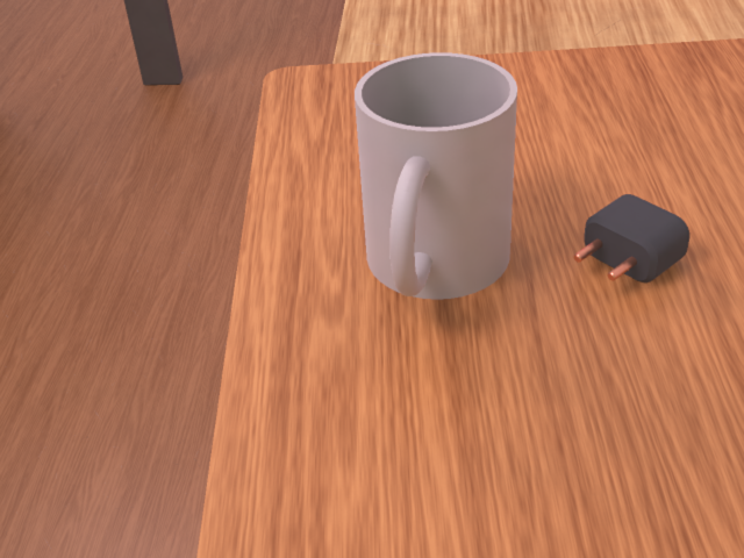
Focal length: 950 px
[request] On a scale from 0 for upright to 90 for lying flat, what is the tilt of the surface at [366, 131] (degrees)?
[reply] 0
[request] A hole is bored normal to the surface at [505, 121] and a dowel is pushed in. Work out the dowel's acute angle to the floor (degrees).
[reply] 0
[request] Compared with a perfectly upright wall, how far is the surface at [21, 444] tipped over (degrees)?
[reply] 90
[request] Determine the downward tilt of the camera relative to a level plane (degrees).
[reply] 39
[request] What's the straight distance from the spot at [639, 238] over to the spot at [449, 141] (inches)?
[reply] 4
